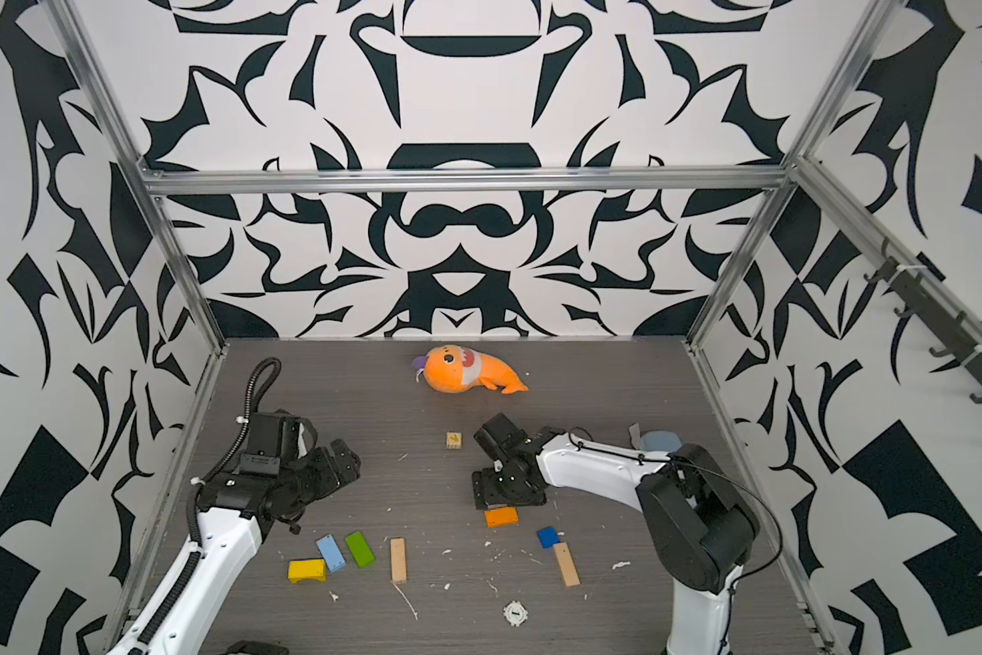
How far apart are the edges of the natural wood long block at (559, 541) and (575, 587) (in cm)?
7.8
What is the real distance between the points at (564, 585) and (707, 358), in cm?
73.7
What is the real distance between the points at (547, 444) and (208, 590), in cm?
44.5
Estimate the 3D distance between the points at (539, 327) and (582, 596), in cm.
65.0
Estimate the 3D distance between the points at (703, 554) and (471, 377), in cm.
63.7
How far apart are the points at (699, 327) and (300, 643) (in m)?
1.10
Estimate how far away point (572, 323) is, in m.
1.25
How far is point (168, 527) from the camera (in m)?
0.95
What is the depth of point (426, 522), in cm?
93.3
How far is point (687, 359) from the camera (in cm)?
123.4
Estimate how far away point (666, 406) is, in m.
1.13
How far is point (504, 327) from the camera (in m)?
1.25
